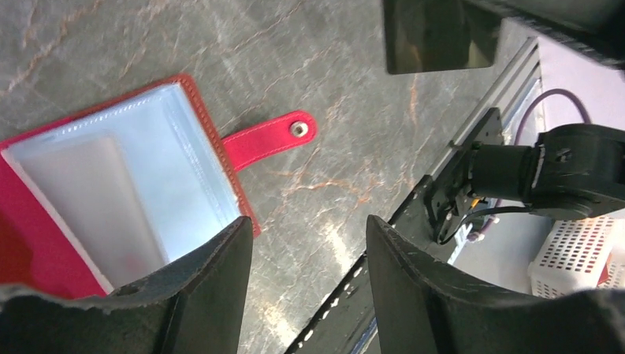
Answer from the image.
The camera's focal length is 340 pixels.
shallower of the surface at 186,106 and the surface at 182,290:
The surface at 182,290.
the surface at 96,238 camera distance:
6 inches.
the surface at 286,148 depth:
8 inches.
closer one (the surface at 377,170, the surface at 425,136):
The surface at 377,170.
